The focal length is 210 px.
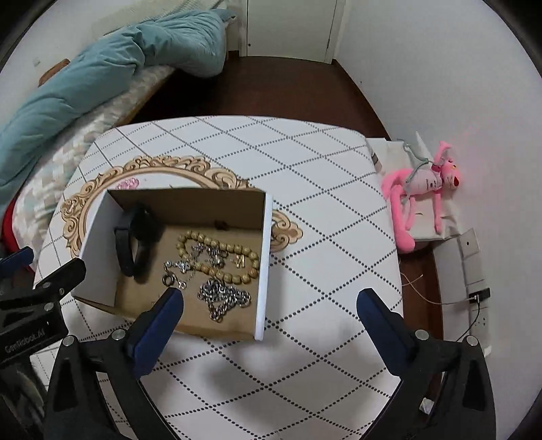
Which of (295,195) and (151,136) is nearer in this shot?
(295,195)

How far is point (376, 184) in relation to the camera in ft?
0.928

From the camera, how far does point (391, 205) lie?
559mm

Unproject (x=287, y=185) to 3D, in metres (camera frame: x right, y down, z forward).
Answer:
(0.022, -0.058, 0.270)

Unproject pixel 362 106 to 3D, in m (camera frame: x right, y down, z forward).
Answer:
(0.650, -0.865, 1.177)

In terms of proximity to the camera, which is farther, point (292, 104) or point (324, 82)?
point (324, 82)

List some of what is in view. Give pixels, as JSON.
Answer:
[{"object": "silver chain", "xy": [222, 298]}]

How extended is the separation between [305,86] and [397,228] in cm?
129.3

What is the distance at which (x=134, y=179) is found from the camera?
0.867 ft

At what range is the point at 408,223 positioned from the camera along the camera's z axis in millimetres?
540

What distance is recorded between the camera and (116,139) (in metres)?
0.308

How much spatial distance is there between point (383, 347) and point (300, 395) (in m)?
0.146

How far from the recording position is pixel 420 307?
61.4cm

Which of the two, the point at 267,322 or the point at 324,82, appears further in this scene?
the point at 324,82

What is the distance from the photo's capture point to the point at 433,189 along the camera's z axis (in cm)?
54.1

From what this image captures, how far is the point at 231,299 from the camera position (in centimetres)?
19.9

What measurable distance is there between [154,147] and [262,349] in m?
0.338

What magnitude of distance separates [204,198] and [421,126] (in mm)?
939
